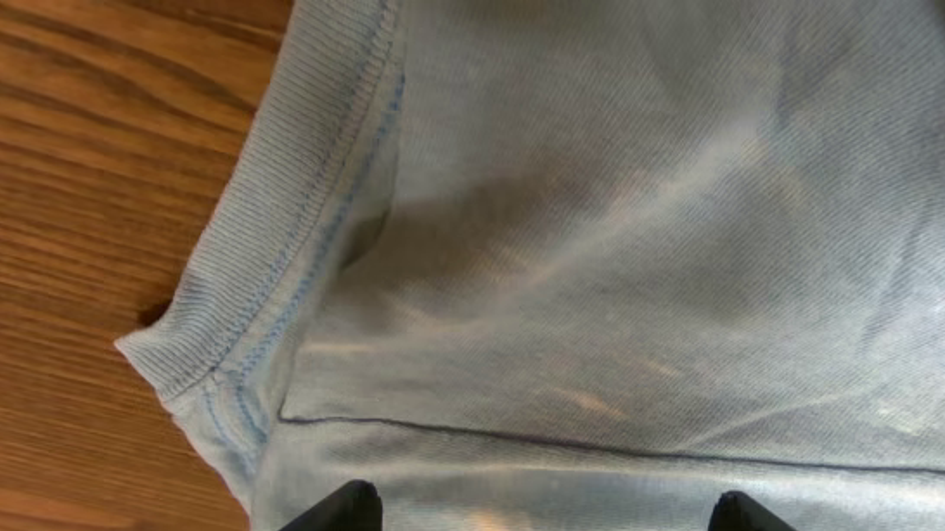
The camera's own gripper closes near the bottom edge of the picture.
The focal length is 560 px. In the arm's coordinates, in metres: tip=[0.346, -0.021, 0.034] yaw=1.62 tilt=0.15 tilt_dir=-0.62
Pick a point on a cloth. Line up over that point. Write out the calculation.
Cloth: pixel (644, 256)
Spot straight below the gripper: (563, 360)
Offset right in the image ≈ 0.016 m
Offset up in the image ≈ 0.028 m
Image right, in the arm's axes = (cos(yaw), sin(yaw)) = (cos(1.62), sin(1.62)) = (-0.049, 0.999)
Image up, in the arm's axes = (-sin(yaw), cos(yaw)) = (-0.999, -0.049)
Move = offset right × image right + offset up × image up = 0.016 × (-0.049, 0.999) + 0.028 × (-0.999, -0.049) = (-0.029, 0.015) m
Target = tip + move = (0.346, -0.021) + (-0.029, 0.015) = (0.317, -0.006) m
Distance to move = √((-0.029)² + 0.015²) = 0.033 m
Lined up already (within 0.02 m)? 0.033 ≥ 0.02, so no
